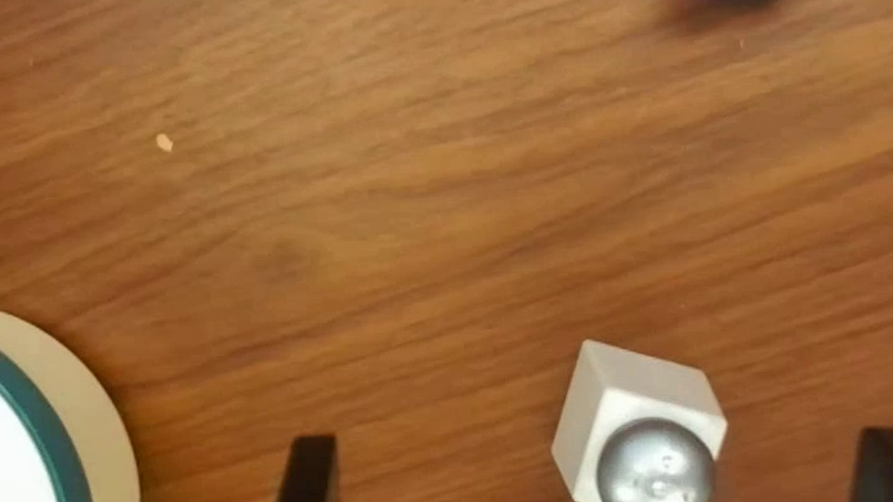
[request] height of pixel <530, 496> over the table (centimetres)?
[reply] 0.0 centimeters
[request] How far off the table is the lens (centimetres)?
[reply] 28.4 centimeters
